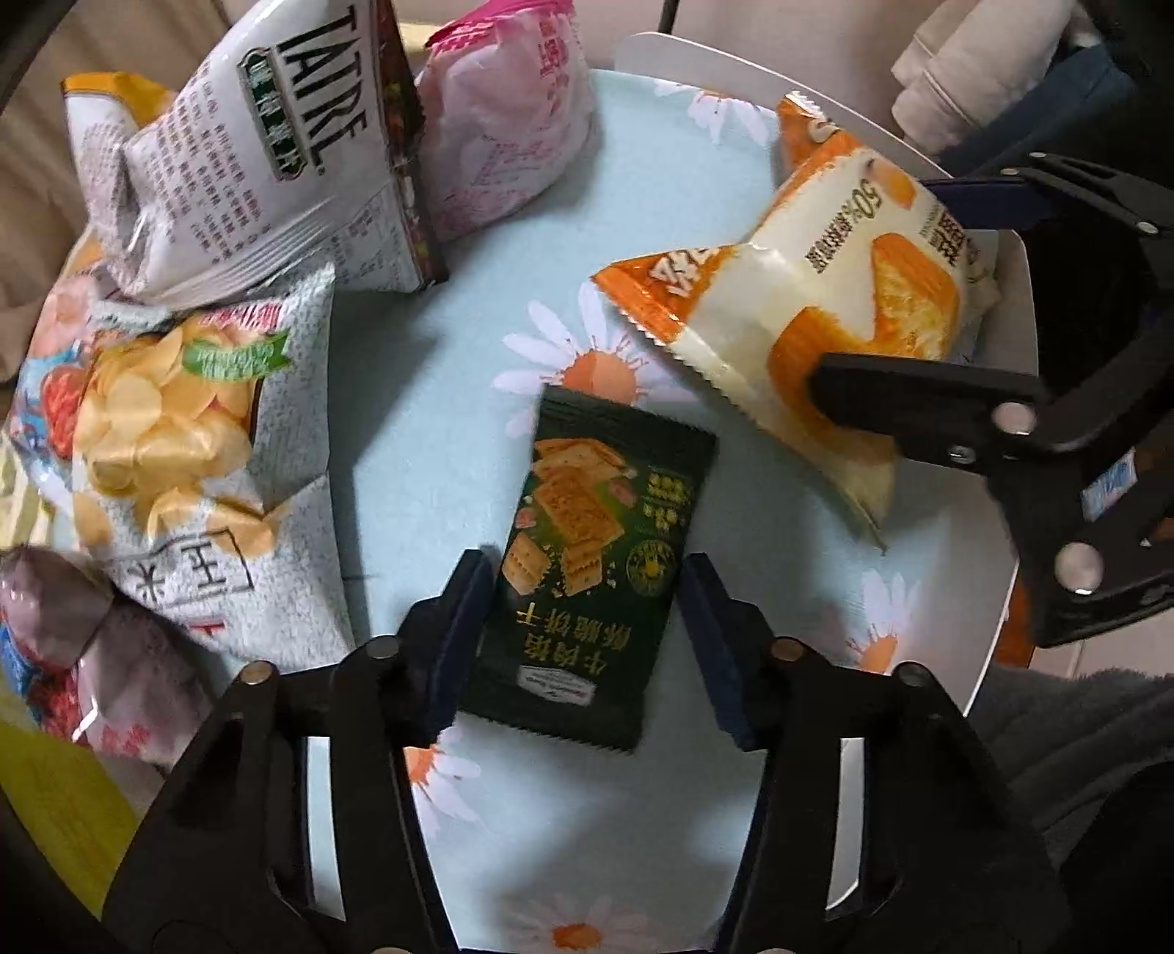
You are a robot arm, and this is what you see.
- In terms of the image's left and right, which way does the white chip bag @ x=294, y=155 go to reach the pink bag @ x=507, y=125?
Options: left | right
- right
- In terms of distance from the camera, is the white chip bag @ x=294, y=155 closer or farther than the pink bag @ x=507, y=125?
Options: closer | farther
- closer
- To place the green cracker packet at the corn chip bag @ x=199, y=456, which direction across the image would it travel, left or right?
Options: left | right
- left
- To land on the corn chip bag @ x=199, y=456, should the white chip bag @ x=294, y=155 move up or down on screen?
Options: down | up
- down
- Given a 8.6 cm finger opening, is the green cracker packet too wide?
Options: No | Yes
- No
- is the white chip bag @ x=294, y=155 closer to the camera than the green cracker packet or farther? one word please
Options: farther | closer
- closer
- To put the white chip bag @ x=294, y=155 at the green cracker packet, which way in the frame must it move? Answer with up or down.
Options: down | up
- down
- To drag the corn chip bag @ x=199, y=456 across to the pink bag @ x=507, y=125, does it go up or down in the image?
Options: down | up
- up
